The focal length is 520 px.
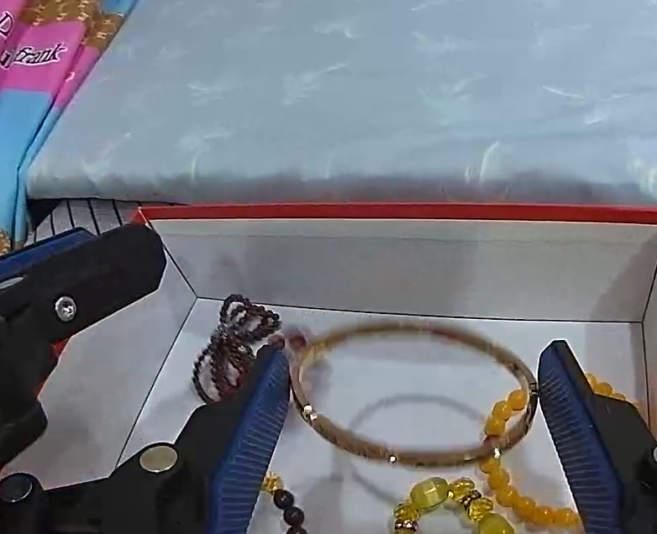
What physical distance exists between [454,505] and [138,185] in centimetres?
26.9

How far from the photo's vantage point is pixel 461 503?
0.543 ft

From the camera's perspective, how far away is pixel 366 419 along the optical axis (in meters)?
0.202

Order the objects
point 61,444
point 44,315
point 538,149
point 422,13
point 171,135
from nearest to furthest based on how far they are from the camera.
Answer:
point 44,315 < point 61,444 < point 538,149 < point 171,135 < point 422,13

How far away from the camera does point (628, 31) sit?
0.288 m

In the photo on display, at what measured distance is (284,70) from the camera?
354 millimetres

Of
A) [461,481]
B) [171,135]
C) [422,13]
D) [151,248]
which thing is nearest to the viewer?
[151,248]

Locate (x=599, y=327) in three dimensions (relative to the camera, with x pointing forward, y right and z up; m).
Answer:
(0.195, 0.111, -0.027)

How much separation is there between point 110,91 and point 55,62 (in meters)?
0.094

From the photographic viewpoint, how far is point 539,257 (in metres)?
0.180

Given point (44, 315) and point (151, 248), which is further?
point (151, 248)

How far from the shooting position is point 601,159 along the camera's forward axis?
0.699ft

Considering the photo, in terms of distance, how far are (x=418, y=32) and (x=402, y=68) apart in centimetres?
5.5

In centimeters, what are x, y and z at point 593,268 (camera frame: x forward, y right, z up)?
(17.6, 9.8, -0.2)

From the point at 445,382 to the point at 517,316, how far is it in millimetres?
41

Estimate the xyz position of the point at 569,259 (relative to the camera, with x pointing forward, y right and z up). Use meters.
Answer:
(0.176, 0.087, 0.002)

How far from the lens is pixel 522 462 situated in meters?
0.170

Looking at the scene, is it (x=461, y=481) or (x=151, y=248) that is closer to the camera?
(x=151, y=248)

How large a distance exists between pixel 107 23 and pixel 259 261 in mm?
503

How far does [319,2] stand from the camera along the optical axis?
44.2 cm

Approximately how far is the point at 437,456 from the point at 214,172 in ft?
0.649

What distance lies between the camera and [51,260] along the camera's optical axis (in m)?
0.104

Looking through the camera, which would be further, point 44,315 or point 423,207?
point 423,207
